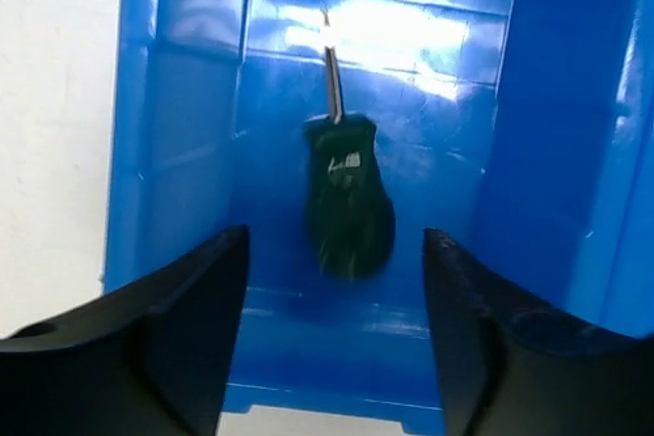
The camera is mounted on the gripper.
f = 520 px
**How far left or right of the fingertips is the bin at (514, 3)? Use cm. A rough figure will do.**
Estimate: 8 cm to the right.

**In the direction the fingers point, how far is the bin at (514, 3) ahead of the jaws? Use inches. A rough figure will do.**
That'd be 5 in.

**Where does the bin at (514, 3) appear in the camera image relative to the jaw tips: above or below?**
In the camera image, the bin at (514, 3) is above the jaw tips.

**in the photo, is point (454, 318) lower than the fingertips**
Yes.

